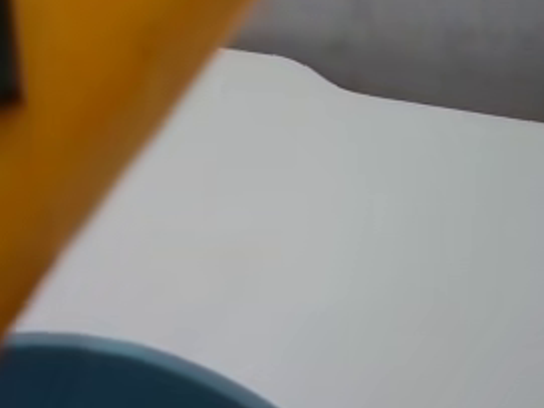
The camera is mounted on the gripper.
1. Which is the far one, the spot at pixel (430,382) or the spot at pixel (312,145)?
The spot at pixel (312,145)
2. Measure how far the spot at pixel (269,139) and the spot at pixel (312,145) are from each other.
About 2.2 centimeters
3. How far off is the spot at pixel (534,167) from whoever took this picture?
About 52.9 centimeters
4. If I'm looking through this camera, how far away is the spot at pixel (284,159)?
About 55.6 centimeters
